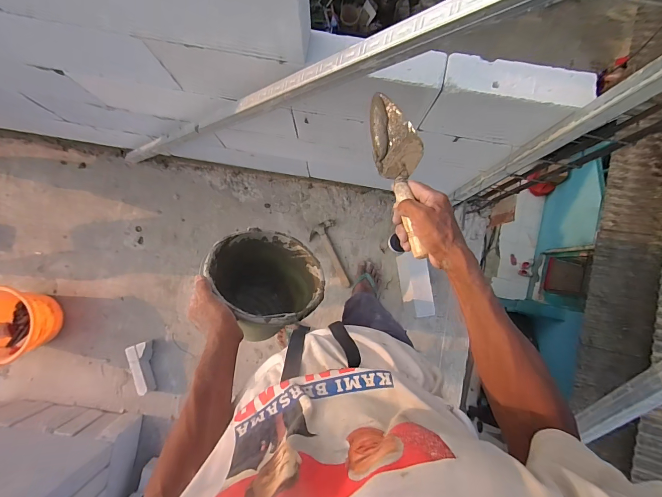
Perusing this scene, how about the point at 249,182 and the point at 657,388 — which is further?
the point at 249,182

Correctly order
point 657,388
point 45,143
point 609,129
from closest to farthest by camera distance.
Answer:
point 657,388 → point 609,129 → point 45,143

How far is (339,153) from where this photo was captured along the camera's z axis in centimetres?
115.9

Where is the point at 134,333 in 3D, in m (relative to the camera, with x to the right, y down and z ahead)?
(-0.864, 0.375, 1.464)

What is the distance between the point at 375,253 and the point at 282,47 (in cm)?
96.9

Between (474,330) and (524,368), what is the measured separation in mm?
72

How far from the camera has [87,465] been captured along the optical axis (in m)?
1.039

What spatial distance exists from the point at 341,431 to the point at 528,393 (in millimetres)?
217

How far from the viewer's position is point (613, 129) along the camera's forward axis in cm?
76.1

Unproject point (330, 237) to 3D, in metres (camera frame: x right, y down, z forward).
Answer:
(-0.001, -0.046, 1.431)

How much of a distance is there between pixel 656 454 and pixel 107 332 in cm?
297.4

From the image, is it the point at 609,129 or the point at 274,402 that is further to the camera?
the point at 609,129

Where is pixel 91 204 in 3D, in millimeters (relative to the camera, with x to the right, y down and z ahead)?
(-1002, -182, 1395)

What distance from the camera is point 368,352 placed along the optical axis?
0.478 m

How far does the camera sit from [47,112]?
117.3 centimetres

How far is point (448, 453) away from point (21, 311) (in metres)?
1.726

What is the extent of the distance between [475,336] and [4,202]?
1.836 m

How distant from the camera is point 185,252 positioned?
56.20 inches

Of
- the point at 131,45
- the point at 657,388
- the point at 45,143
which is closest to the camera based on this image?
the point at 657,388

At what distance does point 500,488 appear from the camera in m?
0.212

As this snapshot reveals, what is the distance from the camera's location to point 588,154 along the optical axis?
2.769ft

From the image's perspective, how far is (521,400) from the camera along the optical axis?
0.378 metres

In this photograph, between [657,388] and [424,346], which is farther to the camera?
[424,346]
